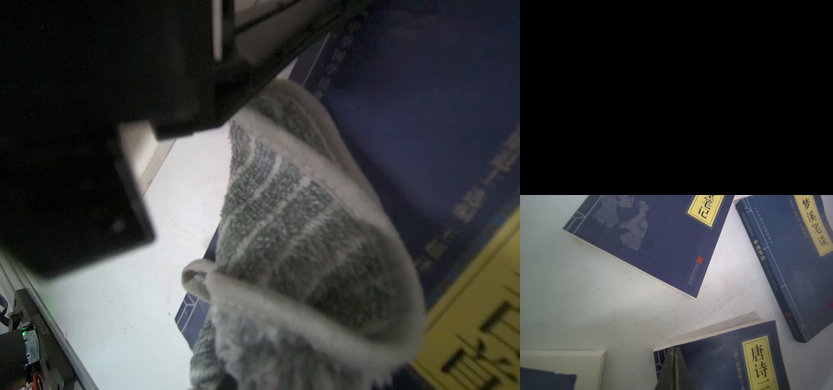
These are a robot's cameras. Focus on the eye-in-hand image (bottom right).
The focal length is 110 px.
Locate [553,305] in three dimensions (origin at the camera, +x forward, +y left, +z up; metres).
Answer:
(0.088, 0.098, -0.010)

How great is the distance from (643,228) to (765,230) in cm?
14.5

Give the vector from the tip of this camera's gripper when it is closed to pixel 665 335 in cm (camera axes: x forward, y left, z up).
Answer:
(0.8, 0.9, 1.2)

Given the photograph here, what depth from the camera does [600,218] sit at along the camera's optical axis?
97 mm

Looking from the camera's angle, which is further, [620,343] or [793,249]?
[793,249]

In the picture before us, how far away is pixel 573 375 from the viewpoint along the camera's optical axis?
83 mm

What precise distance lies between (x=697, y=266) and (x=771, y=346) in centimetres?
11.2

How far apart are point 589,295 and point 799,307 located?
226 millimetres

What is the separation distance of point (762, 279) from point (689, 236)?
4.05 inches

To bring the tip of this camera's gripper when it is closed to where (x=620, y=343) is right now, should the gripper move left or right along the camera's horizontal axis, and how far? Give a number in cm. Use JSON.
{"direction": "left", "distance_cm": 4.7}

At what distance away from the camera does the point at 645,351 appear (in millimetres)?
98

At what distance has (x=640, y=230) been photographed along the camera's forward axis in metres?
0.10

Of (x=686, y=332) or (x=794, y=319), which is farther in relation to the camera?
(x=794, y=319)

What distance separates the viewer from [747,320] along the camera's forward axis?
12.3cm

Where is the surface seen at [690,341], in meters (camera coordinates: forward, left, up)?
(0.099, -0.014, -0.042)

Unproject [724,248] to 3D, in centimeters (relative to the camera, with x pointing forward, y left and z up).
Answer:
(12.8, -5.7, 4.7)

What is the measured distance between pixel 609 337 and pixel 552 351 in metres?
0.04

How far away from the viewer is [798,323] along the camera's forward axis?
0.13m

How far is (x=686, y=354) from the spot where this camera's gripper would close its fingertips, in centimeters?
1.0

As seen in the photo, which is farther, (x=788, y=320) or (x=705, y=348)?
(x=788, y=320)

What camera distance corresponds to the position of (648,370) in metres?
0.10

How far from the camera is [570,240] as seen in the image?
0.10 meters

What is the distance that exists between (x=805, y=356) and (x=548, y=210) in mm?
307

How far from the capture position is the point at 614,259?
0.334ft

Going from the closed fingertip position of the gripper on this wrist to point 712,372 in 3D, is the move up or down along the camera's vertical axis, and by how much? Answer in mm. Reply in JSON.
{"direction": "down", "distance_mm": 22}
